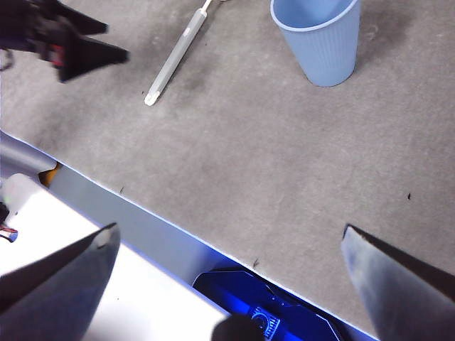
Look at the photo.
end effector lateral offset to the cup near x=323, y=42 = 0.084m to the right
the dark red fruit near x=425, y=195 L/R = dark red fruit not visible
